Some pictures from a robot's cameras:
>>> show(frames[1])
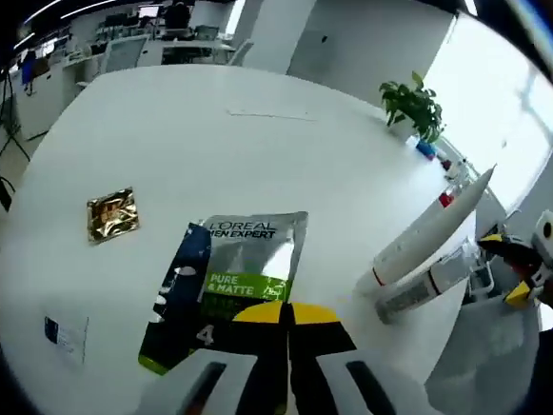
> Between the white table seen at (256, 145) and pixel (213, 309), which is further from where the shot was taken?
the white table seen at (256, 145)
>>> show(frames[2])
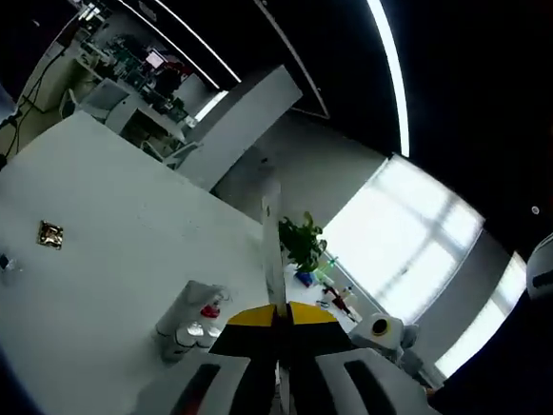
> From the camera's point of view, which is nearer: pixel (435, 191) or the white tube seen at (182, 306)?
the white tube seen at (182, 306)
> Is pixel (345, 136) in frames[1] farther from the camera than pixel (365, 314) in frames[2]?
no
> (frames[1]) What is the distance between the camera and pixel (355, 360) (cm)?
~5.2 cm
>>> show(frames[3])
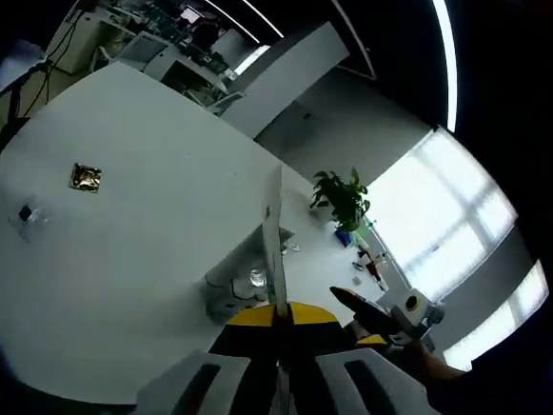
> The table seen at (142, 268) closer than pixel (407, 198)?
yes
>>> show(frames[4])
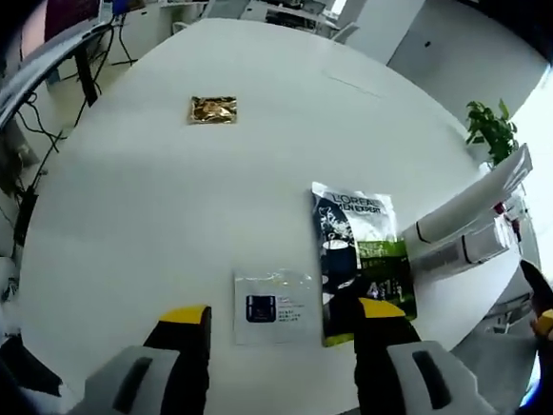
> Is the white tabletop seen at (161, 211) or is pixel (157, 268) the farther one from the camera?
the white tabletop seen at (161, 211)
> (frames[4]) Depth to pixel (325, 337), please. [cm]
~14.3 cm
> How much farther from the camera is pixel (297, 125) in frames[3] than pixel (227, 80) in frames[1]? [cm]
313.5 cm
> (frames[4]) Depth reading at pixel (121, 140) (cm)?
~18.2 cm
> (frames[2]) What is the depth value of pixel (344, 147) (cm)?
~321.5 cm
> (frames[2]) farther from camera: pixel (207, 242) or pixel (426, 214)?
pixel (426, 214)
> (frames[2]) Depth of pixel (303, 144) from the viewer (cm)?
~370.2 cm
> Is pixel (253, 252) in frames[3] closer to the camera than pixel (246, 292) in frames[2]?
yes
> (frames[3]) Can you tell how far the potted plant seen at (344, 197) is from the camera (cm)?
~107.3 cm
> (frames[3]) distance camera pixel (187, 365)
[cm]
~4.9 cm
